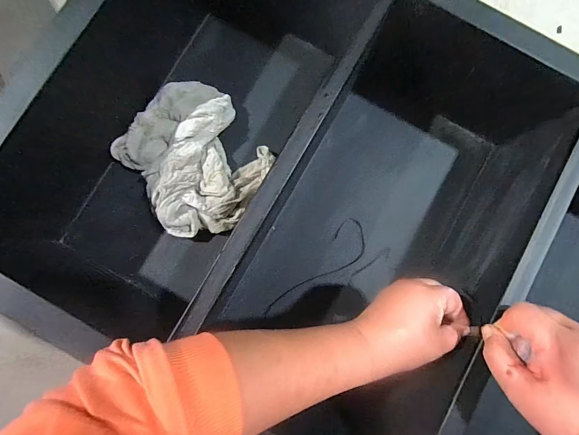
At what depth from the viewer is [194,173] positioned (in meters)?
0.43

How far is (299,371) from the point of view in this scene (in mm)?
241

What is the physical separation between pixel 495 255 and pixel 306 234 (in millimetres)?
233

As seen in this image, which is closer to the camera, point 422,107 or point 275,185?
point 275,185

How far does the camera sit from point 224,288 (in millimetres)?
301

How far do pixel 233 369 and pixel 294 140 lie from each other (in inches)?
8.42

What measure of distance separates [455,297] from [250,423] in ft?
0.70

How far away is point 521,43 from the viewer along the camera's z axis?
32.8cm

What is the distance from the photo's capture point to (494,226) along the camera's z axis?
14.77 inches

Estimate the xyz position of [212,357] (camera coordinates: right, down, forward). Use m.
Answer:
(-0.053, 0.097, 0.217)

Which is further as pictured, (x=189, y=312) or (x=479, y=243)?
(x=479, y=243)

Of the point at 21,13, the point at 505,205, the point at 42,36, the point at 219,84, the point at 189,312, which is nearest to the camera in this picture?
the point at 189,312

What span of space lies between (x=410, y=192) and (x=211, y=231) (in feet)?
0.99

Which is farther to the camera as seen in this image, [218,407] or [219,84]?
[219,84]

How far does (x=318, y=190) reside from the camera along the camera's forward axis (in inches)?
18.34

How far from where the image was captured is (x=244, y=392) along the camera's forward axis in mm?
212

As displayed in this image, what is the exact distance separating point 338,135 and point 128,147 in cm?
30.7

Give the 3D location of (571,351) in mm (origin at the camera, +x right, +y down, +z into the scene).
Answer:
(205, 98, 228)

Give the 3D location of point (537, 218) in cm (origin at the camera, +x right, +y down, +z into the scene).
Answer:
(25.4, 0.1, 32.0)

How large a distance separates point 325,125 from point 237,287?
0.890 feet

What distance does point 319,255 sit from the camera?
0.46 metres

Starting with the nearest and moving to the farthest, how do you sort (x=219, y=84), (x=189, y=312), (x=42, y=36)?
(x=189, y=312) → (x=219, y=84) → (x=42, y=36)

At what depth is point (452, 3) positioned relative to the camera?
0.33 metres
